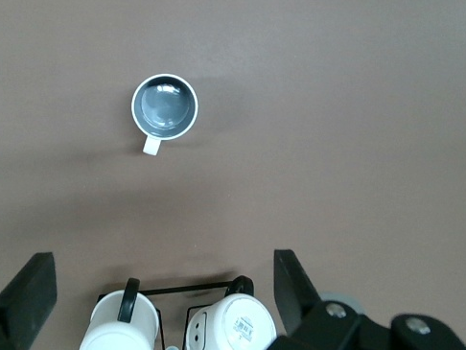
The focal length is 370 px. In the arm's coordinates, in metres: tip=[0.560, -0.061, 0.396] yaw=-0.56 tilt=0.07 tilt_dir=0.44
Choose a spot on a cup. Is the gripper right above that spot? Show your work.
Cup: pixel (124, 322)
Going straight down, the gripper lands at: (170, 145)
Offset right in the image ≈ -0.057 m
Offset up in the image ≈ -0.193 m
Image right, in the arm's axes = (cos(yaw), sin(yaw)) = (cos(-0.56), sin(-0.56)) = (0.847, -0.531)
Image up, in the arm's axes = (-sin(yaw), cos(yaw)) = (0.531, 0.847)
Move = offset right × image right + offset up × image up = -0.057 × (0.847, -0.531) + (-0.193) × (0.531, 0.847) = (-0.151, -0.133) m
Goal = tip + move = (0.560, -0.061) + (-0.151, -0.133) = (0.409, -0.194) m
Distance to move = √((-0.151)² + (-0.133)²) = 0.201 m
Lined up (within 0.02 m)? 0.201 ≥ 0.02, so no
